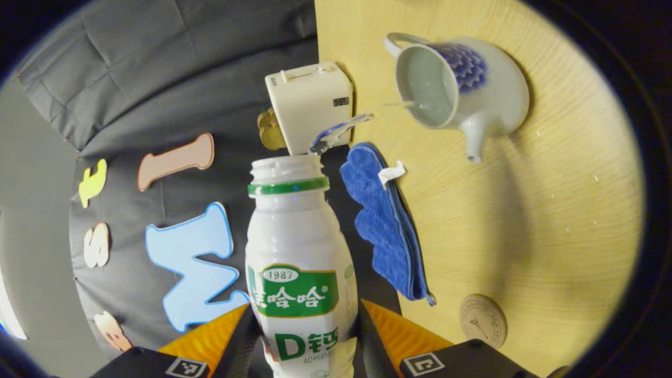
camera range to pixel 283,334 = 3.2 inches.
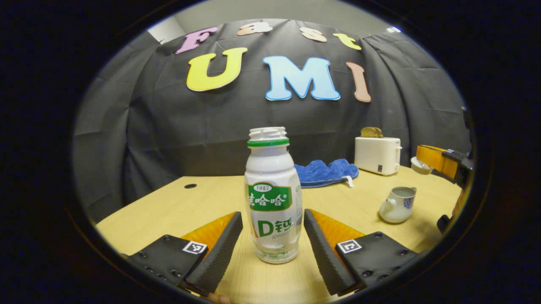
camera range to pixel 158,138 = 19.4 inches.
